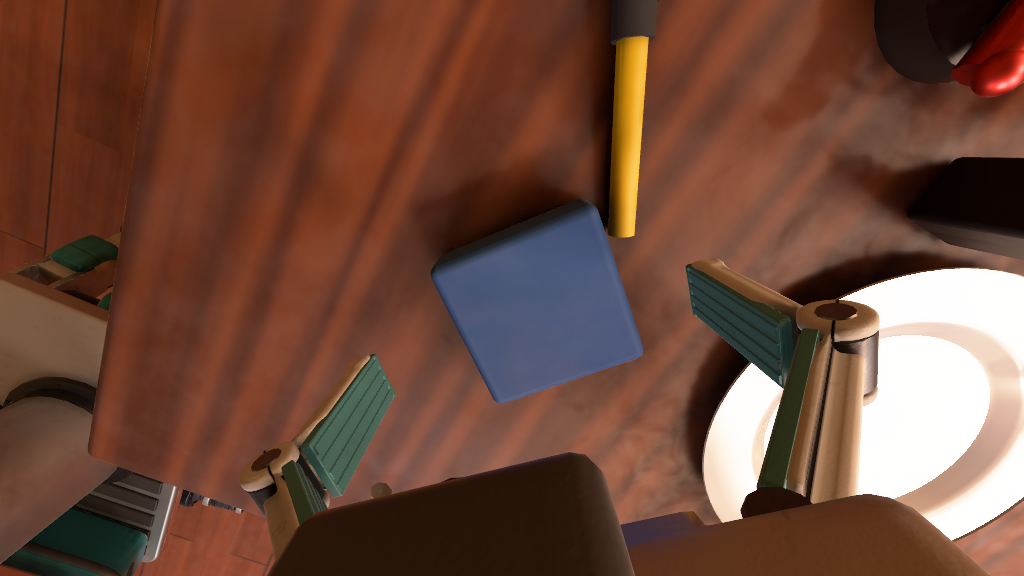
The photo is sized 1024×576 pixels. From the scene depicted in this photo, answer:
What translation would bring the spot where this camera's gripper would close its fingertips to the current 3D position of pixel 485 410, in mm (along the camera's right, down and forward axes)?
(-28, 71, 109)

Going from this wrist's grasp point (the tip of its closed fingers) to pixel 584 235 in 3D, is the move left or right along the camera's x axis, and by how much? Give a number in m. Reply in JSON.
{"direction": "right", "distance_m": 0.030}

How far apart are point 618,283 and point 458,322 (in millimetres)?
94

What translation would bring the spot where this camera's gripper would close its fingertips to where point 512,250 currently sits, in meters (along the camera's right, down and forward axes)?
(-0.008, -0.041, 0.030)

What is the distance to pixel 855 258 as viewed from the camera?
23.7 centimetres

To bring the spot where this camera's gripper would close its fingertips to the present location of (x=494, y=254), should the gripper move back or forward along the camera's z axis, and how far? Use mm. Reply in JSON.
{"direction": "forward", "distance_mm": 31}

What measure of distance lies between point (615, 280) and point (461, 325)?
92 millimetres

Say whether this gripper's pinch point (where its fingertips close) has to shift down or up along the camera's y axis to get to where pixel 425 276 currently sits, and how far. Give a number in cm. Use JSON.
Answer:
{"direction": "up", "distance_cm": 2.8}

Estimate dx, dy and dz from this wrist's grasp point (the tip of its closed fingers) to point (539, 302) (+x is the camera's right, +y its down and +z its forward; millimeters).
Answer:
(7, -13, 40)

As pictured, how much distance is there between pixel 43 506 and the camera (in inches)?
18.27

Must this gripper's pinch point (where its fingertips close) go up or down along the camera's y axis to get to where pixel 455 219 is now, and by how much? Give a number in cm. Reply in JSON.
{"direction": "up", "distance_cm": 6.3}

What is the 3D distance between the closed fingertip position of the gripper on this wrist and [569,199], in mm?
96

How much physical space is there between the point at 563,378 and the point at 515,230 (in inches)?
3.74

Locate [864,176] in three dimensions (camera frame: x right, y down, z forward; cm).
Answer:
(20.8, -6.6, 22.0)

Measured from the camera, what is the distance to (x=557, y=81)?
20.4 cm

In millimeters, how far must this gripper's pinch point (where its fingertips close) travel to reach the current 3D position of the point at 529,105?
129

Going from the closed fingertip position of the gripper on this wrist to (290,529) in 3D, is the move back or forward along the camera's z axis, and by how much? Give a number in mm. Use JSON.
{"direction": "back", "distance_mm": 82}

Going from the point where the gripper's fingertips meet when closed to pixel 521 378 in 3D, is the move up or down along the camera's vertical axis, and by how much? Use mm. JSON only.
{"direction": "down", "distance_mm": 35}

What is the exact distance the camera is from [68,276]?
628 mm

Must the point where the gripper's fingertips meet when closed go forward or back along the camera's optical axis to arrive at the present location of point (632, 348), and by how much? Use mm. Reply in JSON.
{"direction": "forward", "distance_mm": 50}
